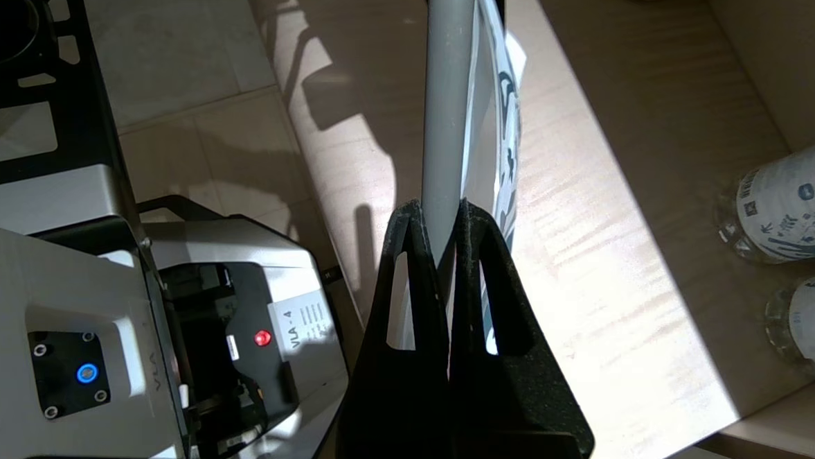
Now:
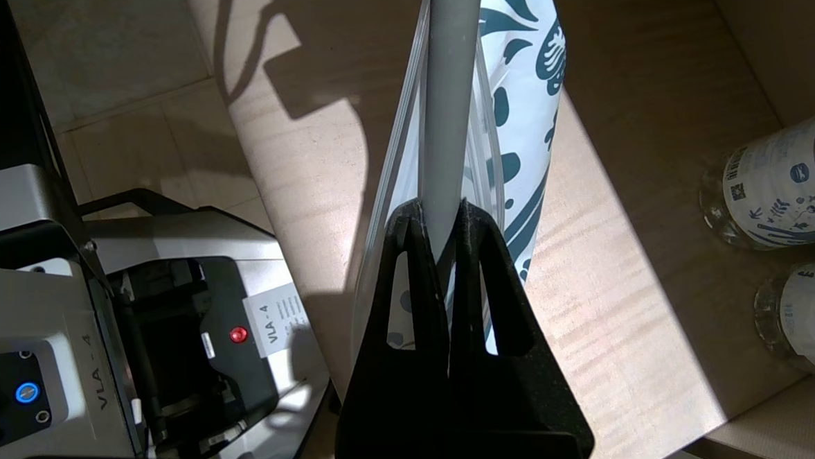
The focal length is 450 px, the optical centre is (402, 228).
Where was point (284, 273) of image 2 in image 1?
[310, 280]
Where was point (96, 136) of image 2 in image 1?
[131, 145]
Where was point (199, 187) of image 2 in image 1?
[225, 196]
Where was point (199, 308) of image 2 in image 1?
[221, 313]
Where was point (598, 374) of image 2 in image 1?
[622, 369]
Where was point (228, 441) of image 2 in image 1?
[245, 443]
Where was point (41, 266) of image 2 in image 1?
[107, 257]
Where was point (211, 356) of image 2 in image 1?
[235, 358]
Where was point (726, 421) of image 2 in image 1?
[740, 419]
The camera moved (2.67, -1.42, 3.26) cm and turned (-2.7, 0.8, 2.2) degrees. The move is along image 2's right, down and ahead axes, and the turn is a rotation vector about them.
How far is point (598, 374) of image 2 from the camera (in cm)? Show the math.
Match in image 1: (622, 369)
Lens distortion: small
Corrected for the turn = (622, 369) rotated by (2.7, -0.8, -2.2) degrees = (616, 337)
Parallax in y = 337 - 374 = -37 px
Pixels from centre = 337 - 228 = 109 px
Depth = (focal length · move down - pixels from centre · move ahead) / parallax = (450 · (-1.42) - 109 · 3.26) / (-37) = (-639 - 355.34) / (-37) = -994.34 / (-37) = 26.9 cm
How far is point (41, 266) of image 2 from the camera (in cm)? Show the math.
Match in image 1: (107, 257)
Lens distortion: small
Corrected for the turn = (107, 257) rotated by (2.7, -0.8, -2.2) degrees = (100, 247)
Parallax in x = 100 - 41 = 59 px
Pixels from centre = 100 - 402 = -302 px
Depth = (focal length · move right - pixels from centre · move ahead) / parallax = (450 · 2.67 - (-302) · 3.26) / 59 = (1201.5 - (-984.52)) / 59 = 2186.02 / 59 = 37.1 cm
